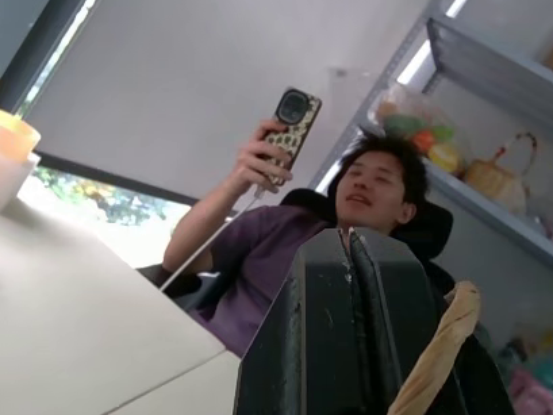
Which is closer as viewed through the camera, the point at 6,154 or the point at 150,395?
the point at 150,395

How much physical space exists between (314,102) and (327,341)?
882 millimetres

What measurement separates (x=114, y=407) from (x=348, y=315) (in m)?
0.403

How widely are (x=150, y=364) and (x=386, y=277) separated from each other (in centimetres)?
48.0

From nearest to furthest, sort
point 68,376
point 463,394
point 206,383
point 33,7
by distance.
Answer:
point 463,394
point 68,376
point 206,383
point 33,7

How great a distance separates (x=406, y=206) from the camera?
1.077m

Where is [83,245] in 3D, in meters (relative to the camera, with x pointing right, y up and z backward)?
(-0.240, -0.047, -0.668)

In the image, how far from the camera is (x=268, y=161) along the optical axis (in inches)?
36.91

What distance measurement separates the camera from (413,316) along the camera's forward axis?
0.067 metres

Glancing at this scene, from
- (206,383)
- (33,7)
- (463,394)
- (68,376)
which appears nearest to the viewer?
(463,394)

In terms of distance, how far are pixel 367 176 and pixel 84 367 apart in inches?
28.65

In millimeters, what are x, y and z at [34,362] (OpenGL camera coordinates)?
(-184, -118, -406)

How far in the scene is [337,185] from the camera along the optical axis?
1.118 m

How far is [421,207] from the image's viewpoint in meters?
1.088

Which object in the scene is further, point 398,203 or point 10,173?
point 398,203

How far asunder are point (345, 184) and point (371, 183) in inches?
2.16

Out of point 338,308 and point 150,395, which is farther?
point 150,395

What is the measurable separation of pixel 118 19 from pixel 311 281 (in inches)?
40.51

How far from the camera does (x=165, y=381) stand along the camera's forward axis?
19.85 inches

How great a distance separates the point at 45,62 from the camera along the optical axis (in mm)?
927

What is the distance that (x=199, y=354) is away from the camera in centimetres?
59.8

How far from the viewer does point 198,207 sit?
3.387 feet

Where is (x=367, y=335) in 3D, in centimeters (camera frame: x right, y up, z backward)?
(1.2, -1.6, -6.8)
